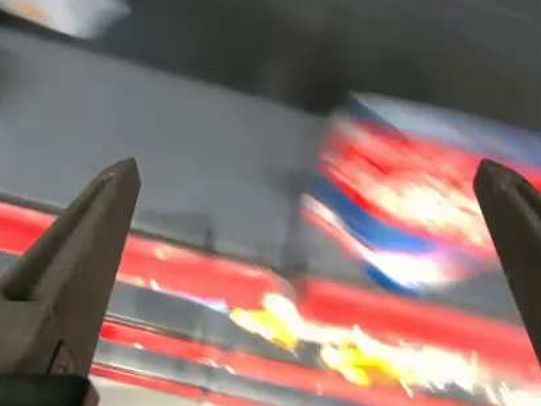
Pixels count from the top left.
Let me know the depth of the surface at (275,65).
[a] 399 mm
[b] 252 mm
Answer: a
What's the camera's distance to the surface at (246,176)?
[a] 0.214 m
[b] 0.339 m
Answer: b
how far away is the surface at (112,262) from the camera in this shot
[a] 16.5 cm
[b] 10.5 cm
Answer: b
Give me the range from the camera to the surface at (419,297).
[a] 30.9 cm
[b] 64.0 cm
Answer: a
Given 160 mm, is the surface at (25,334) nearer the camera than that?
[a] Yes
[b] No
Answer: a
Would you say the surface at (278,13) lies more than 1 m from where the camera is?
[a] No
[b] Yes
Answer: a
